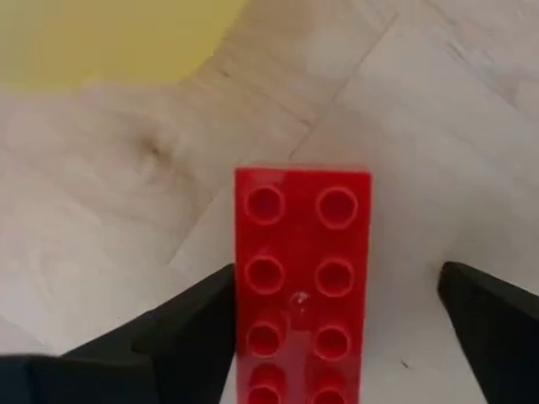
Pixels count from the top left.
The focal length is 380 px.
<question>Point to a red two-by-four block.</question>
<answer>(302, 292)</answer>
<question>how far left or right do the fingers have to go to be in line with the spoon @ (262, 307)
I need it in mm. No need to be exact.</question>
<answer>I don't see a spoon.</answer>
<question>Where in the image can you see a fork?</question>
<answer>There isn't a fork in this view.</answer>
